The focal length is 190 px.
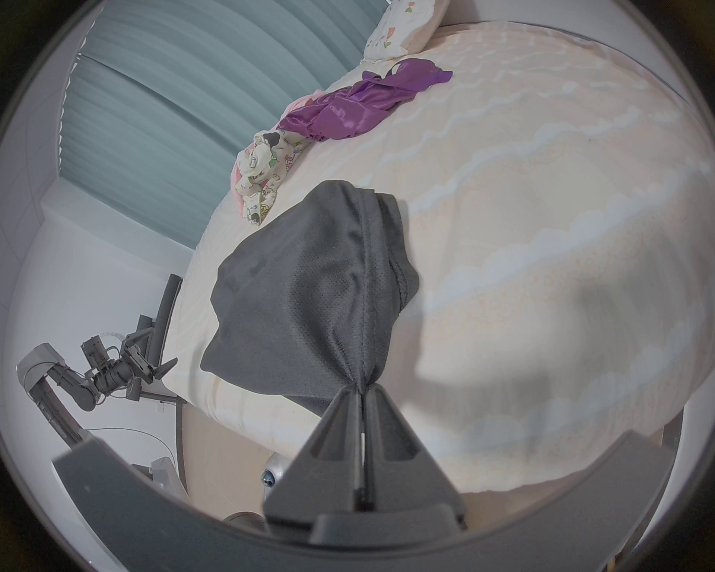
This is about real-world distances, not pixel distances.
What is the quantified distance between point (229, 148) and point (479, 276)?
78.46 inches

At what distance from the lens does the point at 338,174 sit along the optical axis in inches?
9.10

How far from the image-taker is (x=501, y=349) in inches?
3.00

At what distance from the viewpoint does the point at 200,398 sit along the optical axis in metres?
0.290

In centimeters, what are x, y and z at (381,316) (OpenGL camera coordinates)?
(1.4, -1.7, -10.6)

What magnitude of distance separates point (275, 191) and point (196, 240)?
8.691 ft

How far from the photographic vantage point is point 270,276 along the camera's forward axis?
0.543 feet

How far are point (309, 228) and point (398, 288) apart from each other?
9.0 centimetres

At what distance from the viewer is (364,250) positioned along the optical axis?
0.426ft

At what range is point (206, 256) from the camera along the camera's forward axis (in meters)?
0.695

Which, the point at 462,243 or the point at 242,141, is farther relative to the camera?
the point at 242,141

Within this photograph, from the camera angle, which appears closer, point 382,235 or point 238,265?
point 382,235

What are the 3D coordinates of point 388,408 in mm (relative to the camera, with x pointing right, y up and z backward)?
(12, -47, -67)

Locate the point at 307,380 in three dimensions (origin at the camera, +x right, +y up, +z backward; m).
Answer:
(-0.033, -0.062, -0.117)

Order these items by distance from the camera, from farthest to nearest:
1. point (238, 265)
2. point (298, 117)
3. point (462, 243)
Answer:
point (298, 117), point (238, 265), point (462, 243)

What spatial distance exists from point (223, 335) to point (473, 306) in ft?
0.786

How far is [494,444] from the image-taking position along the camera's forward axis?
0.207 ft

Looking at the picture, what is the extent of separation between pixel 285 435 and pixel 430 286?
0.169 metres

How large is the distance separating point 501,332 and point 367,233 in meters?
0.099

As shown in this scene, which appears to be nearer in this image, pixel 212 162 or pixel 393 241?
pixel 393 241

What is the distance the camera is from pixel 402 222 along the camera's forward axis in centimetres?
13.8

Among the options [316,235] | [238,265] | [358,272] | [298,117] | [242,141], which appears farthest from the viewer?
[242,141]

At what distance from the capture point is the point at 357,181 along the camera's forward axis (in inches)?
7.74
